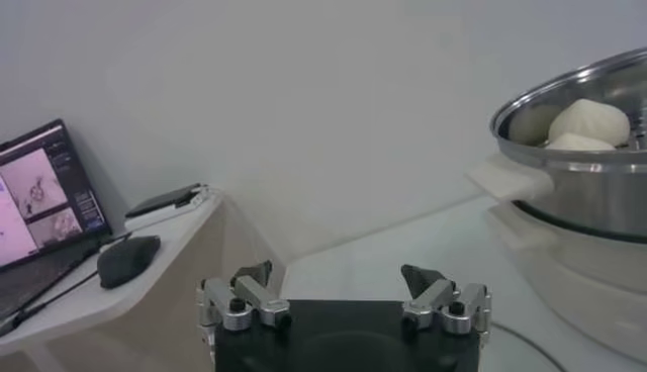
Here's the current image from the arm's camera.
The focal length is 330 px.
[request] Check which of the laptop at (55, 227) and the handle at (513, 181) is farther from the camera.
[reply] the laptop
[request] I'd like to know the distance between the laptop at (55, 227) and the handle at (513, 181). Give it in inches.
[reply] 32.8 inches
